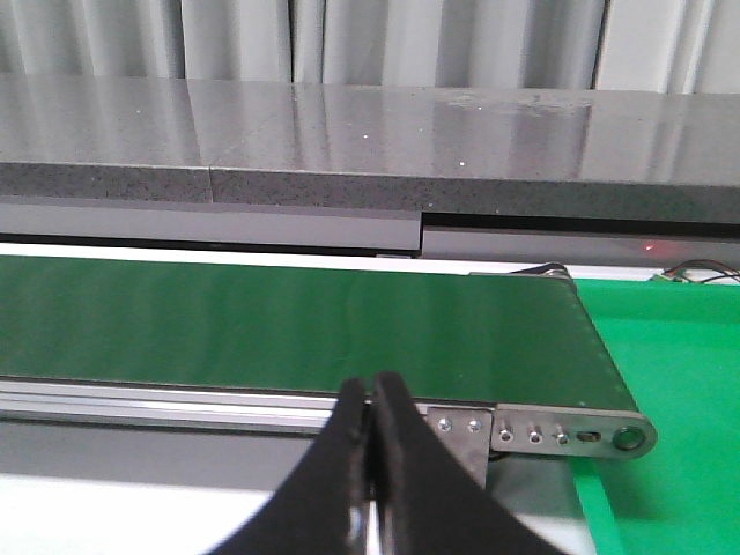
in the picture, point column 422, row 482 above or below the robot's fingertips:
below
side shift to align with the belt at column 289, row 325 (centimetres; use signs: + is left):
5
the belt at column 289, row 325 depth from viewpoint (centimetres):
36
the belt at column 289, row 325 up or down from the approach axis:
down
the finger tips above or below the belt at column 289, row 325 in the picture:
below
